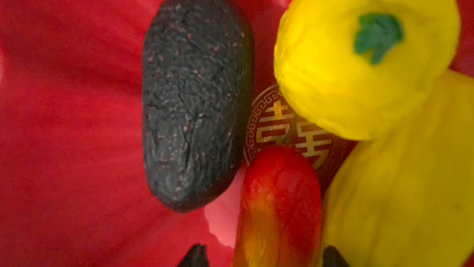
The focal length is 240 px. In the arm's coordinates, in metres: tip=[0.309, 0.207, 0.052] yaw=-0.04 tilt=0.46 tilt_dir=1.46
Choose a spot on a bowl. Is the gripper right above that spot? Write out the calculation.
Bowl: pixel (51, 129)
Spot straight below the gripper: (267, 248)
Gap right in the image ≈ -0.086 m
Gap up in the image ≈ 0.046 m
Image right, in the arm's axes = (cos(yaw), sin(yaw)) = (cos(-0.04), sin(-0.04)) = (0.999, -0.040)
Image up, in the arm's axes = (-sin(yaw), cos(yaw)) = (0.040, 0.999)
Move = gap right × image right + gap up × image up = -0.086 × (0.999, -0.040) + 0.046 × (0.040, 0.999) = (-0.084, 0.049) m
Goal = tip + move = (0.309, 0.207) + (-0.084, 0.049) = (0.225, 0.256) m
Length of the move = √((-0.084)² + 0.049²) = 0.097 m
Lined up (within 0.02 m)? 0.097 ≥ 0.02, so no
